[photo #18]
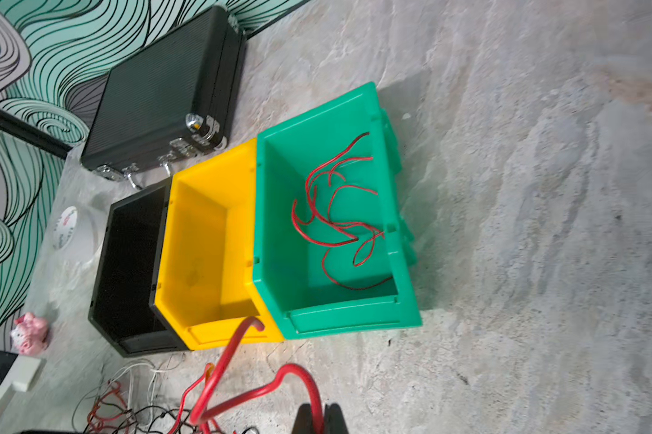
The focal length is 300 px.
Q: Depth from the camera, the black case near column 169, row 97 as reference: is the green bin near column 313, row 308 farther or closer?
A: Closer.
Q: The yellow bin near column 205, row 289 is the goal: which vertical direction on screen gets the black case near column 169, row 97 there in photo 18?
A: Down.
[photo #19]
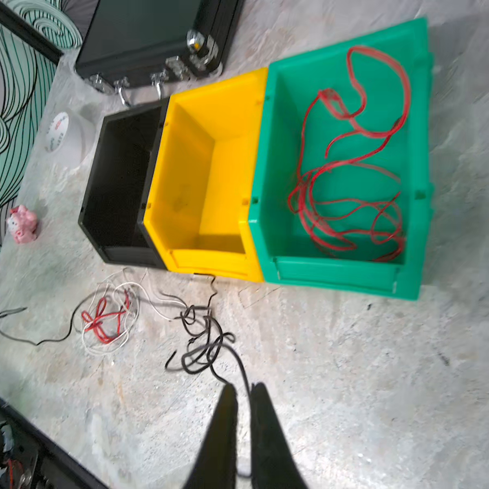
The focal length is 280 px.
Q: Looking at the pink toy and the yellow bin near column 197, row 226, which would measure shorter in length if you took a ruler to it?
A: The pink toy.
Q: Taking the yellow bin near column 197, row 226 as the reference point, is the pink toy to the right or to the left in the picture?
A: Left.
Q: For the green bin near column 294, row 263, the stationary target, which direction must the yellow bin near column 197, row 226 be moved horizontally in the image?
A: Right.
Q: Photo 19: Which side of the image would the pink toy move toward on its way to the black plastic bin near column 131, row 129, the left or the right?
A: Right.
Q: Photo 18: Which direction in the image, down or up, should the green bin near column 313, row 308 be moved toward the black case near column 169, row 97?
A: Up.
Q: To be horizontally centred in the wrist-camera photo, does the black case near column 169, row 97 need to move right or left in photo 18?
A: Right.
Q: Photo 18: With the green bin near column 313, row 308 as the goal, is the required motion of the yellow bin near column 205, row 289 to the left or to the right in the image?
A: Right.
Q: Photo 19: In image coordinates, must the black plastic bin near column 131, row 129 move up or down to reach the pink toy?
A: Down.
